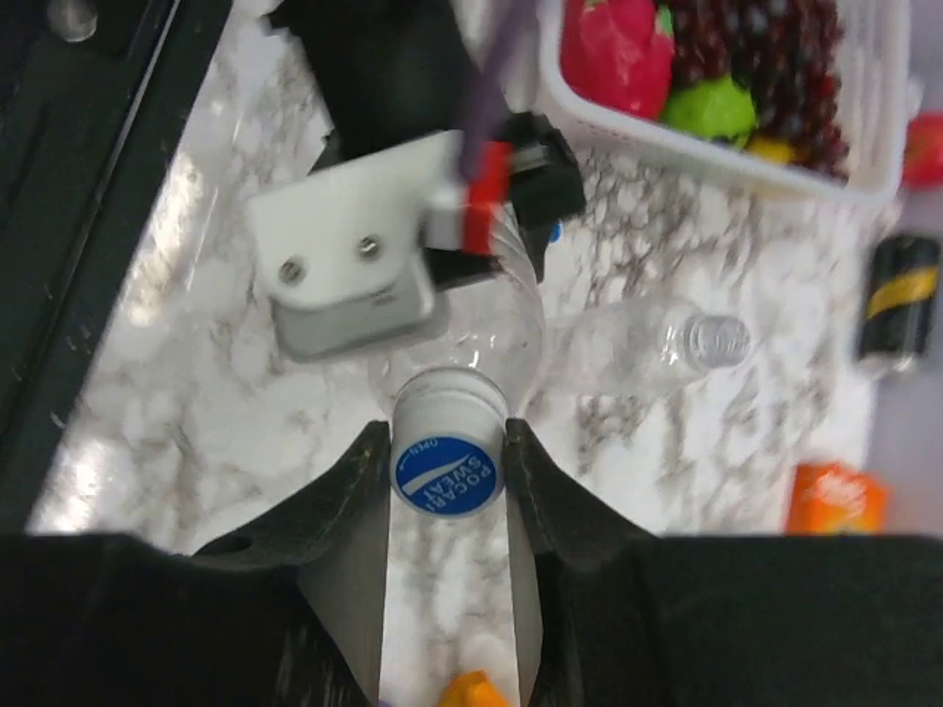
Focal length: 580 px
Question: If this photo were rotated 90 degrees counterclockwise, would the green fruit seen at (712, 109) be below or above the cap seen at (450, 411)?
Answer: Above

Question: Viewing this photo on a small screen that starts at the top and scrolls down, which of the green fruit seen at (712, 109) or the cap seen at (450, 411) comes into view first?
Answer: The green fruit

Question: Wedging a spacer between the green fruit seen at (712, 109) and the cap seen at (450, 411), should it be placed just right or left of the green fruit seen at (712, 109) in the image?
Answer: Left

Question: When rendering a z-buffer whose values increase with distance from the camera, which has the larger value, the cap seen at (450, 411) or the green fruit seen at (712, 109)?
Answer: The green fruit

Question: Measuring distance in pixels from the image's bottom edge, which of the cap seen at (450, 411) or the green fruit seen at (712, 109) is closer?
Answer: The cap

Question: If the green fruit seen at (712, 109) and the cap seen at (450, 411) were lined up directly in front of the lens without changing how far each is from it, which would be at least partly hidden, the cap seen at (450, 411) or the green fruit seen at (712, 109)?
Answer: The green fruit

